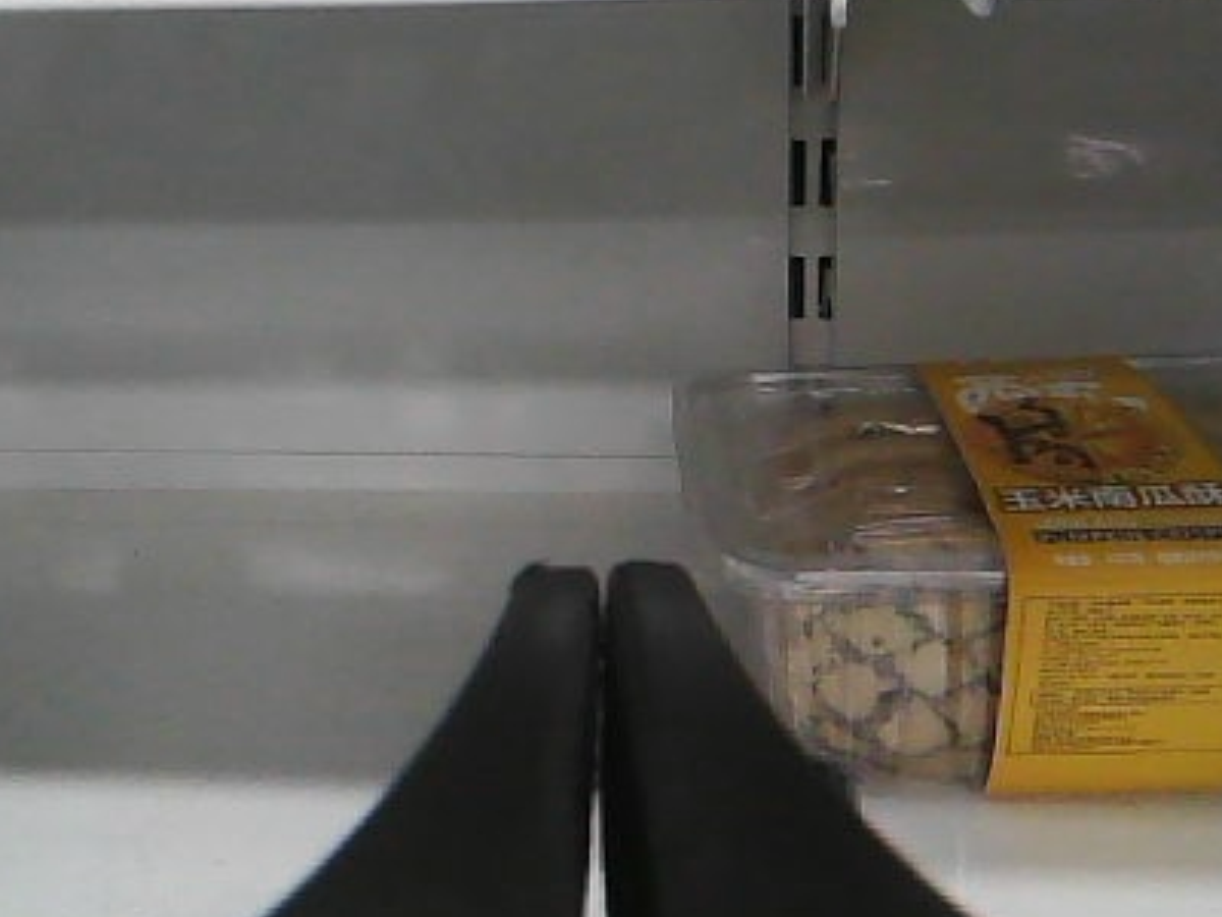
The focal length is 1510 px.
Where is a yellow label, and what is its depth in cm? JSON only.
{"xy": [1144, 573], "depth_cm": 41.2}
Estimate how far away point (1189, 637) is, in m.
0.419
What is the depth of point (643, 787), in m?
0.086
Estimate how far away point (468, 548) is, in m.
0.630
